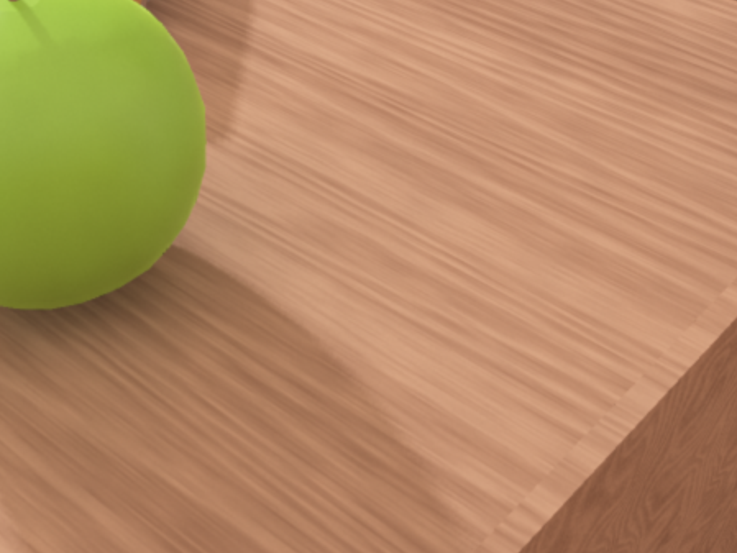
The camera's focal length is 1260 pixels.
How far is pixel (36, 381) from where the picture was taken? About 25.0 cm
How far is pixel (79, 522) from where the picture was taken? About 22.5 cm
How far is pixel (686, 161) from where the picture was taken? About 31.7 cm
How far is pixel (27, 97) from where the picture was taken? About 22.2 cm
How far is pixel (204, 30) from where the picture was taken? About 35.6 cm
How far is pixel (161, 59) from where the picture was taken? About 24.1 cm
